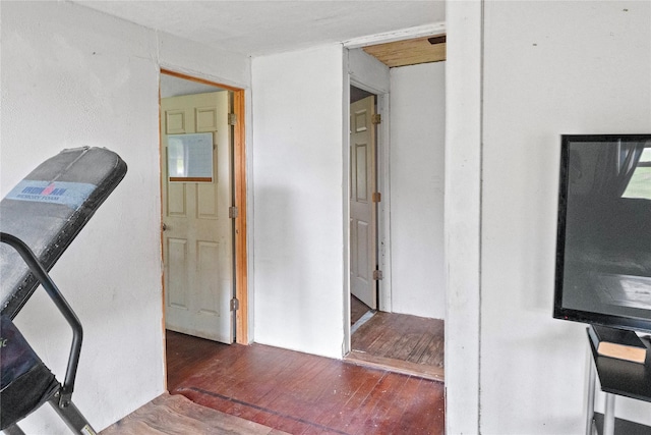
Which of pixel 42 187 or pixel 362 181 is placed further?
pixel 362 181

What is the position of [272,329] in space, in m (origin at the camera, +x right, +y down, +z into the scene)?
(-0.41, 0.85, 3.44)

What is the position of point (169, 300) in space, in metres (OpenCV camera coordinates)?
(-1.29, 0.68, 3.71)

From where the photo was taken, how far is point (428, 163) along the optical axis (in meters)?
3.89

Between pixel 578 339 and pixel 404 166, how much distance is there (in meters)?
2.43

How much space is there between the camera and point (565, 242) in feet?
5.31

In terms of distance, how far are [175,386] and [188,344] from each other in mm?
657

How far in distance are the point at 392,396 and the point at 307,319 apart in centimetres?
87

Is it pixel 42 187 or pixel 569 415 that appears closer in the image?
pixel 42 187

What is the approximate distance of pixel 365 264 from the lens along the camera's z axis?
4.25 meters

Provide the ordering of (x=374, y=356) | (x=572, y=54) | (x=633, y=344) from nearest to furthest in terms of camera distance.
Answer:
(x=633, y=344)
(x=572, y=54)
(x=374, y=356)

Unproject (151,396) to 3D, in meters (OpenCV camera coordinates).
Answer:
(-1.02, 1.04, 2.62)

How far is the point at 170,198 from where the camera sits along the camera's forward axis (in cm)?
362

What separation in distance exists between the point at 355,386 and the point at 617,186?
1.89 meters

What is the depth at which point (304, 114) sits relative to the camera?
10.4ft

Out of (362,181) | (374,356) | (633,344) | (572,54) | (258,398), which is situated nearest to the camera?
(633,344)

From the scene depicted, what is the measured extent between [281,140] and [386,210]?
130 cm

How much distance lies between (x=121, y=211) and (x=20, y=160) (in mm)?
552

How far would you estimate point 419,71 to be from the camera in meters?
3.87

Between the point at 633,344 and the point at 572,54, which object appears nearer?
the point at 633,344

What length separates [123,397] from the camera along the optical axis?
2.46 meters

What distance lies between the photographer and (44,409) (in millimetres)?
2047

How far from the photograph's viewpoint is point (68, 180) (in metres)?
1.47
